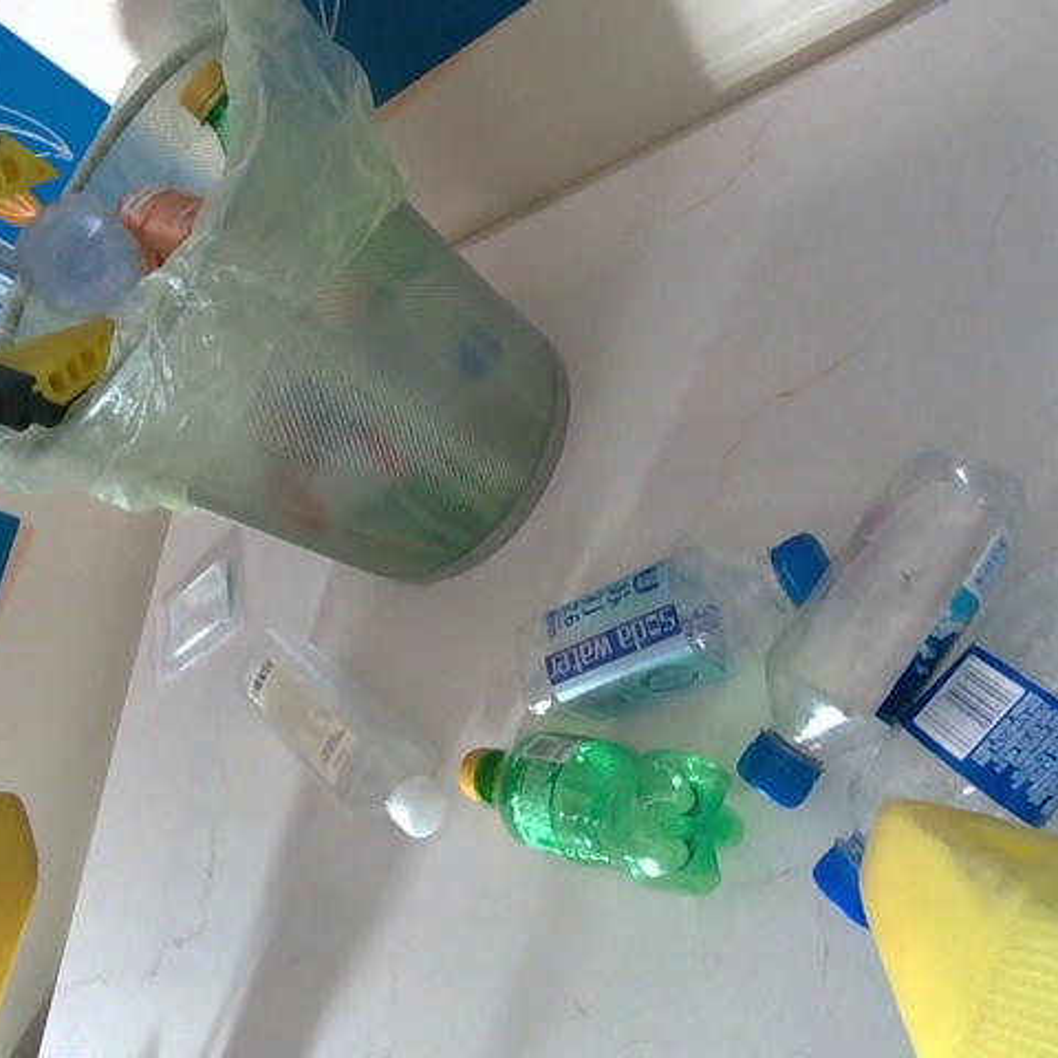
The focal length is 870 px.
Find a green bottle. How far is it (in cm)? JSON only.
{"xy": [596, 803], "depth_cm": 39.7}
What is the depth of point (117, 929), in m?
0.720
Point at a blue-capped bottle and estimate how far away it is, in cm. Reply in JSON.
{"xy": [664, 629], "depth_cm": 40.8}
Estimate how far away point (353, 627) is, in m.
0.653
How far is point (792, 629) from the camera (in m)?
0.377
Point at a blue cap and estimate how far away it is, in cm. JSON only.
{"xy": [772, 765], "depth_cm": 36.7}
